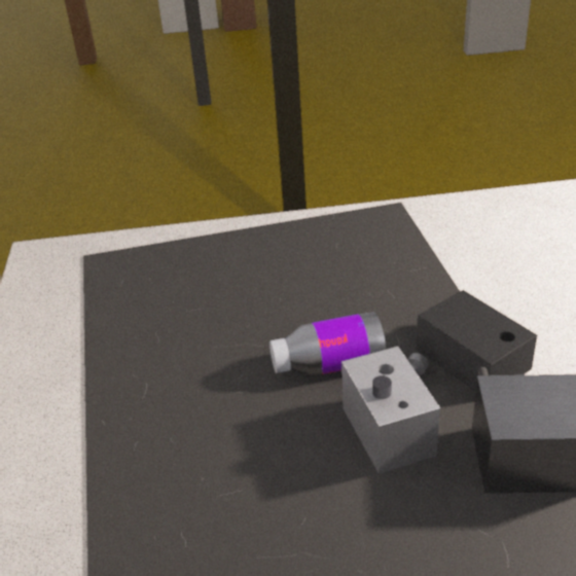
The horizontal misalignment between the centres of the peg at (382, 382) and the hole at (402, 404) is 2.1 centimeters.
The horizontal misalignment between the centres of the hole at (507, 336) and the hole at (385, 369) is 12.3 centimeters.
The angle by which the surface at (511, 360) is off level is 90 degrees.
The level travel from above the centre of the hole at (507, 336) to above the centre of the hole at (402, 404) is 13.8 centimeters.
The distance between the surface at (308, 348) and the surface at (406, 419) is 12.9 centimeters.
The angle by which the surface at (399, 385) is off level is 0 degrees.
